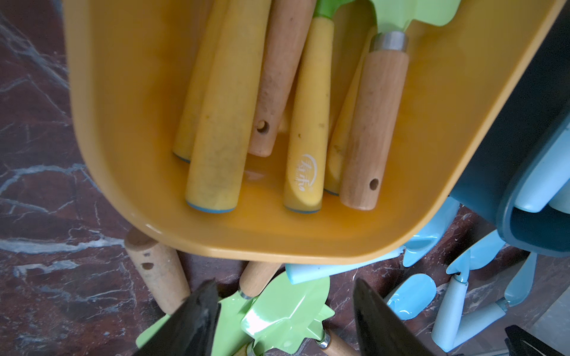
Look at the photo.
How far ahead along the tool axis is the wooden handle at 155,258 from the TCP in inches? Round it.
1

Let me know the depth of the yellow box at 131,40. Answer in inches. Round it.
3

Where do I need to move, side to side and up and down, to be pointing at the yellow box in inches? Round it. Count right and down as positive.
-2, -4

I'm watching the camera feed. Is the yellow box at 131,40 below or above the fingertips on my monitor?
Above

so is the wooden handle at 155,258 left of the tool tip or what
Yes

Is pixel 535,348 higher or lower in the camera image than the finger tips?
Lower

